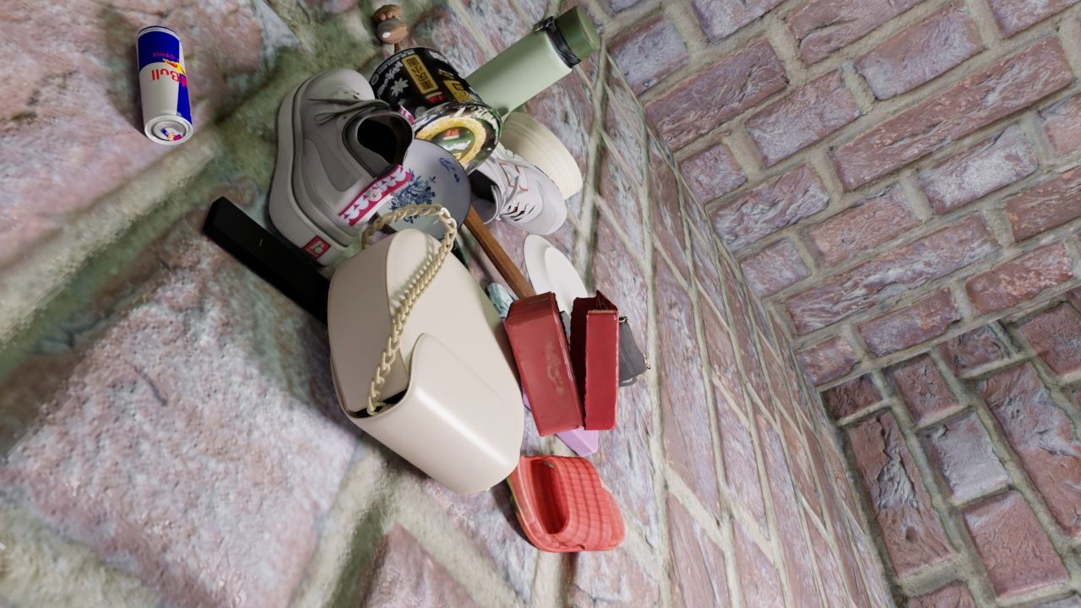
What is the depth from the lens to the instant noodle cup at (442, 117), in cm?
87.9
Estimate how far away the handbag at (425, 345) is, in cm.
67.4
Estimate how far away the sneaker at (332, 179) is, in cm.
71.2
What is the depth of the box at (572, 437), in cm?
95.5
